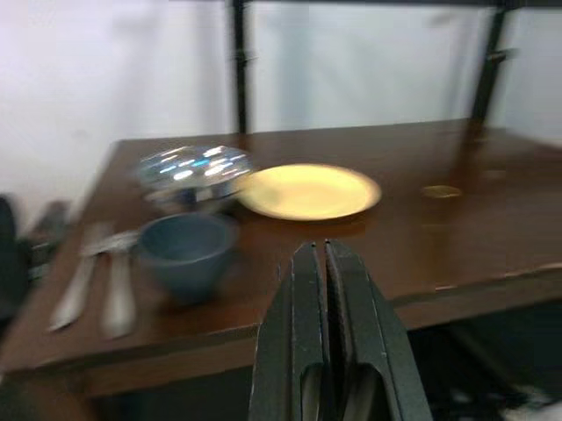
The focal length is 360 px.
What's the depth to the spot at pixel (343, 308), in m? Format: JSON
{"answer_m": 0.076}
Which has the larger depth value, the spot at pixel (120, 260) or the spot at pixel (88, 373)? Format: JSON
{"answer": "spot at pixel (120, 260)"}
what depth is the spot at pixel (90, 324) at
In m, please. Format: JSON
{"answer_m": 0.319}
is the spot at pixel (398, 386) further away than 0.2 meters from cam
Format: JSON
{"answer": false}
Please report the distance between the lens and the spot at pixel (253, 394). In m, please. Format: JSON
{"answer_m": 0.061}
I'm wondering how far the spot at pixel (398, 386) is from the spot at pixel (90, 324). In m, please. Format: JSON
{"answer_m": 0.329}
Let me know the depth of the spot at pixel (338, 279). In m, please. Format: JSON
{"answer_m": 0.084}
